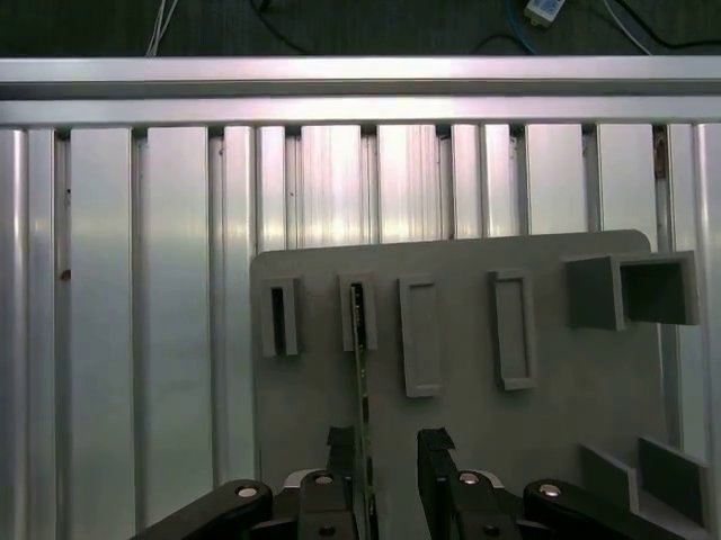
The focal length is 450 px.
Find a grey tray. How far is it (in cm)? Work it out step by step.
Pixel: (472, 450)
Edge pixels: (255, 400), (660, 376)
Apparent size = sqrt((660 - 255)**2 + (400 - 376)**2) = 406 px
Actual size ~ 20.8 cm
Distance from the camera = focal length * actual size / apparent size = 450 * 20.8 / 406 = 23.1 cm
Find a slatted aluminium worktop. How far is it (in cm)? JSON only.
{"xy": [159, 280], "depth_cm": 22.9}
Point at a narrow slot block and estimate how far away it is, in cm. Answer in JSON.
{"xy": [357, 309], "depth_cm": 20.4}
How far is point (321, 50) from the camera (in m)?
1.07
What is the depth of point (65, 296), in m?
0.23
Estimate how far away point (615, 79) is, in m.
0.24
